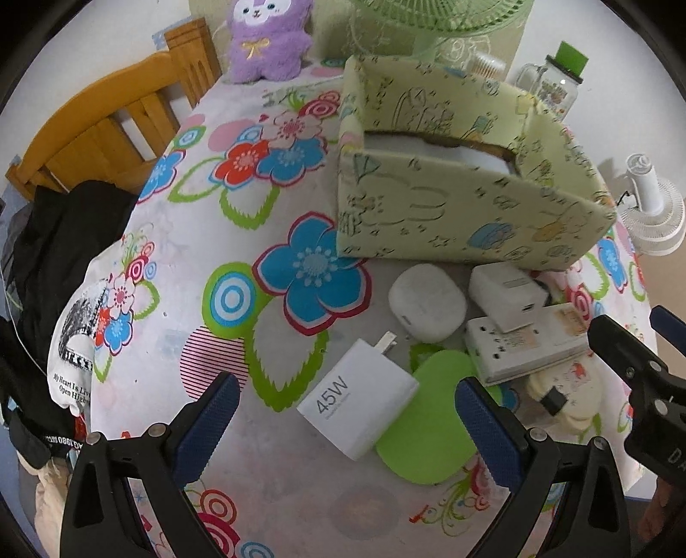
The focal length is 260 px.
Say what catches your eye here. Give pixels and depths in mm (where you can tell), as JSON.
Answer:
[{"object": "white charger", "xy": [358, 406], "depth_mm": 132}, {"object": "white printed garment", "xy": [73, 344]}, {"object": "black strap", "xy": [60, 442]}]

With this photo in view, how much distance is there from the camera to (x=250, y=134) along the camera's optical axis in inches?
9.57

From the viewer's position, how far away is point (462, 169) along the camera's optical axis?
99 mm

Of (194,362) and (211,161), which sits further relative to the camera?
(211,161)

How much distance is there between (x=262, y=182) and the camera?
21.6 centimetres

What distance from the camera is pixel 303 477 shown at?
0.142 meters

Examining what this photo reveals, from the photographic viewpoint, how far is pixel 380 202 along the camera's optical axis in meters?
0.126

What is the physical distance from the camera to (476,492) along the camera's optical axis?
13.6 centimetres

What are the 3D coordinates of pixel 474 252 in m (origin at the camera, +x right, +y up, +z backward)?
(0.090, 0.033, -0.165)

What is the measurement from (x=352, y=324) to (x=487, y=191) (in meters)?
0.117

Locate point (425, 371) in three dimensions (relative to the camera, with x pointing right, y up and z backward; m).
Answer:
(0.052, -0.047, -0.161)

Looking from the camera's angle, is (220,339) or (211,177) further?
(211,177)

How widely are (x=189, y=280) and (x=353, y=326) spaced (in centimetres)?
13.4

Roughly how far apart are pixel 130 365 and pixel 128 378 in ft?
0.037

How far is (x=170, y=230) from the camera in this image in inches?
7.86

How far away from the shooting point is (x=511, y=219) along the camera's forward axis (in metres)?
0.124

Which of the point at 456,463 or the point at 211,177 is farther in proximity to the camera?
the point at 211,177

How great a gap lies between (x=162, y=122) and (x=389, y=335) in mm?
629
